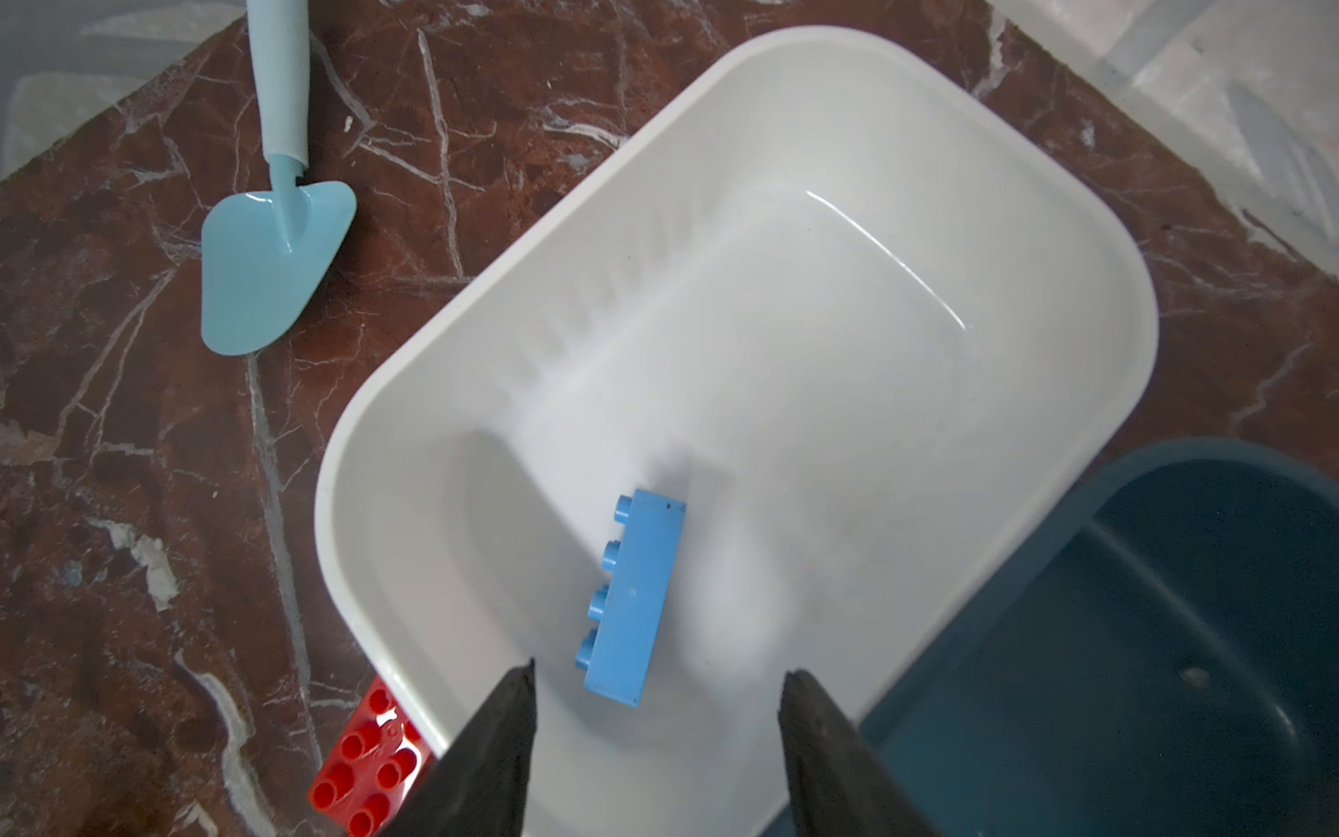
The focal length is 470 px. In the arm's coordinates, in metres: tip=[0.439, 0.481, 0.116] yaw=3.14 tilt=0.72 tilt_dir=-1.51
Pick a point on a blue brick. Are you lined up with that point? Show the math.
Blue brick: at (639, 559)
Where the gripper would land, going straight down: (657, 636)
Gap right in the picture: about -0.006 m
Gap up in the picture: about 0.023 m
Picture right, in the arm's axes = (cos(yaw), sin(yaw)) = (cos(3.14), sin(3.14)) = (-1.000, 0.002)
Picture up, in the arm's axes = (-sin(yaw), cos(yaw)) = (-0.002, -1.000)
Move = gap right * picture right + gap up * picture up = -0.006 * (-1.000, 0.002) + 0.023 * (-0.002, -1.000) = (0.006, -0.023) m
Goal = tip + move = (0.439, 0.481) + (0.006, -0.023) = (0.445, 0.458) m
Length of the move = sqrt(0.006^2 + (-0.023)^2) = 0.024 m
Lined up (within 0.02 m)? 0.024 >= 0.02, so no
